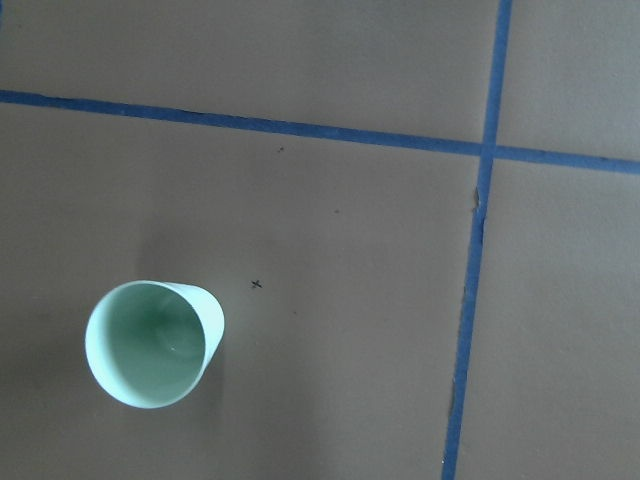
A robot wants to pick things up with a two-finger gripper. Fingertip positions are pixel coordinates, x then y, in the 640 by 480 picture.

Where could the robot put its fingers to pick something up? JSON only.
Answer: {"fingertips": [[131, 275], [194, 395]]}

